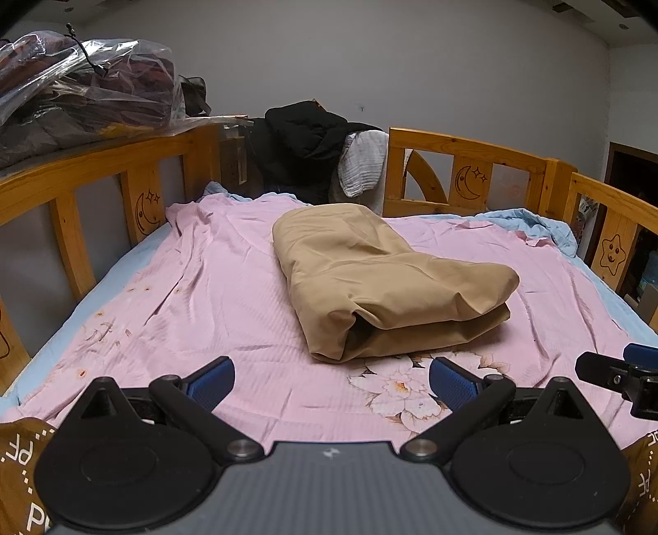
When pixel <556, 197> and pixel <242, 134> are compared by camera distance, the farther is pixel <242, 134>.
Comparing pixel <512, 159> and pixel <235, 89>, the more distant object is pixel <235, 89>.
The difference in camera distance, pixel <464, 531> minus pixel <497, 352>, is -12 inches.
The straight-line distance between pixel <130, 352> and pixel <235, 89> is 93 inches.
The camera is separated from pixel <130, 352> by 11 inches.
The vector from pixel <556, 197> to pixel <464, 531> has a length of 38 inches.
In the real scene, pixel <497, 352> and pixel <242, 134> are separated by 44 inches, point to point.
